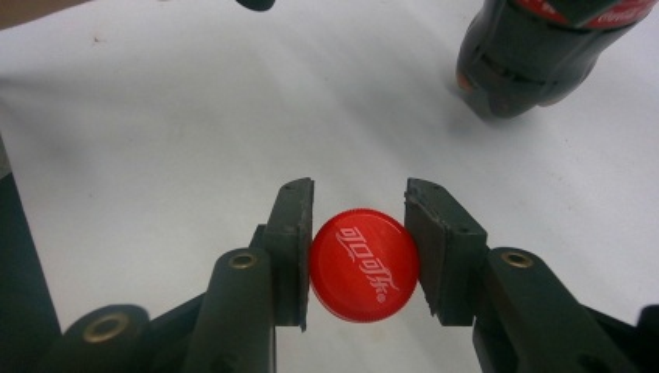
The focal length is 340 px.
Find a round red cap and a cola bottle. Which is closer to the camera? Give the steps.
Round red cap: pixel (362, 257), depth: about 8.8 cm
Cola bottle: pixel (536, 41), depth: about 13.6 cm
Depths: 8.8 < 13.6
Closer to the camera: round red cap
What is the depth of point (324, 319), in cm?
17.0
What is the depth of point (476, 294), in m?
0.076
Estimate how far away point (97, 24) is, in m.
0.262
